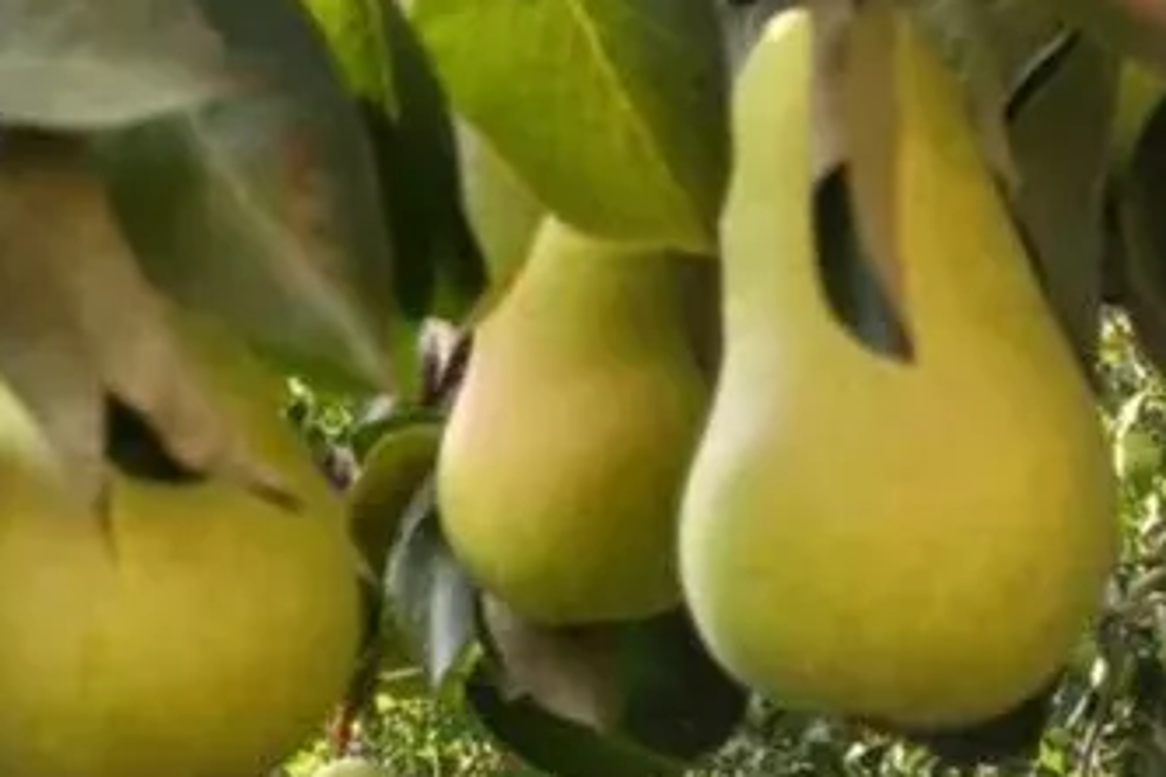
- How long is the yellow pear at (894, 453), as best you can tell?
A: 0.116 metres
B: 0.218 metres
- A
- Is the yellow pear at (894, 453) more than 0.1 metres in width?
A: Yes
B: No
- B
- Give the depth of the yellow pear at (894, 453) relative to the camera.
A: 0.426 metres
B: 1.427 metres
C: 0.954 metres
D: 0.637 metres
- D
